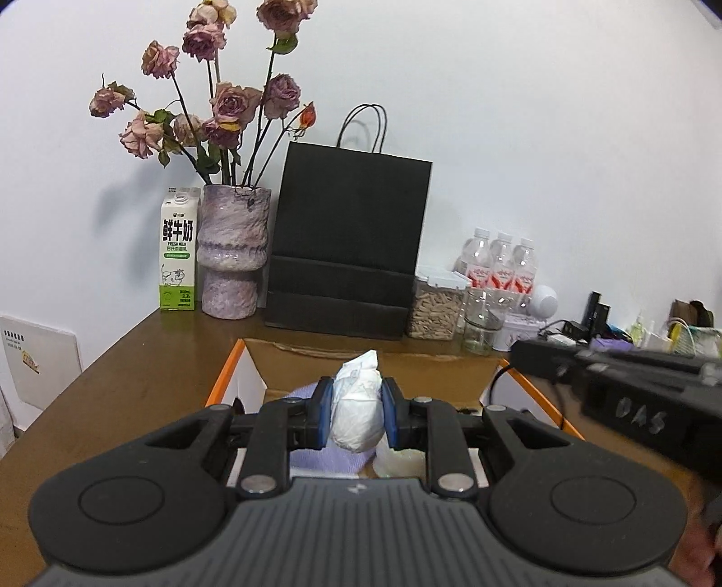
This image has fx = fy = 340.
Next, the distance between the grain jar at (x=436, y=307) and the crumpled white tissue wad at (x=357, y=407).
=> About 529mm, straight-line.
What's the depth to the black paper bag at (x=348, y=253)?
=> Estimated at 585mm.
Measure the straight-line distance from the brown desk at (x=136, y=370) to the milk carton at (x=179, y=253).
=> I get 267mm.
What is the Euclidean distance between the black paper bag at (x=348, y=253) and the point at (x=417, y=211)?
=> Straight line: 141mm.
i need the depth for the brown desk at (x=136, y=370)
=> Depth: 377mm.
Is the crumpled white tissue wad at (x=357, y=407) in excess of 200mm from the lens? Return a boolean.
=> False
Which is the far one, the milk carton at (x=179, y=253) or the point at (x=506, y=308)?
=> The farther one is the point at (x=506, y=308).
What's the z-distance of the grain jar at (x=436, y=307) from the camera?
=> Its depth is about 631mm.
